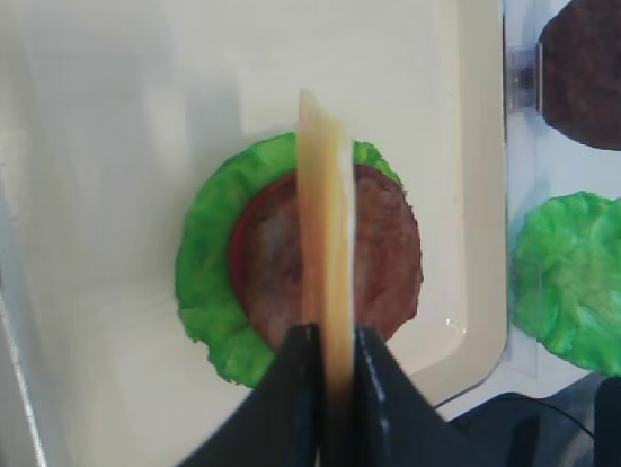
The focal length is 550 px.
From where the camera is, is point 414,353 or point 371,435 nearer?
point 371,435

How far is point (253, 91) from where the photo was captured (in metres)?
0.248

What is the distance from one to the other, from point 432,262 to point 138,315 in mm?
166

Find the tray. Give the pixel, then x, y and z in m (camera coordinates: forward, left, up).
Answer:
[115, 146], at (0.225, 0.078, 0.035)

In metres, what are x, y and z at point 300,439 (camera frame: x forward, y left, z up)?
(0.077, 0.001, -0.028)

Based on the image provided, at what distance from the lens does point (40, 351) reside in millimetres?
220

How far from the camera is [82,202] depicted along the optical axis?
0.728 feet

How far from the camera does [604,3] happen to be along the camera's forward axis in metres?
0.292

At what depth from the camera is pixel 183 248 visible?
0.225 m

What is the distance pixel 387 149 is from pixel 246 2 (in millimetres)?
101

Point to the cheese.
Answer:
(322,236)

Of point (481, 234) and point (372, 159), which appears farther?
point (481, 234)

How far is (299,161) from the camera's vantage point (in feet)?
0.753

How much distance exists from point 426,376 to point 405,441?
26.5cm

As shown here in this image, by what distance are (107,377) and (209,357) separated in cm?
4.3

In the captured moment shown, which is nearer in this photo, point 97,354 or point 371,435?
point 371,435

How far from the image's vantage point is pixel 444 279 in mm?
327

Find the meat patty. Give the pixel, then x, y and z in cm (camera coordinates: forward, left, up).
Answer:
(388, 253), at (24.4, -3.5, -0.9)

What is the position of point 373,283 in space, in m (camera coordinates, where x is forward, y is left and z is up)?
(0.243, -0.028, -0.022)

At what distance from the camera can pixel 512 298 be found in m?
0.341
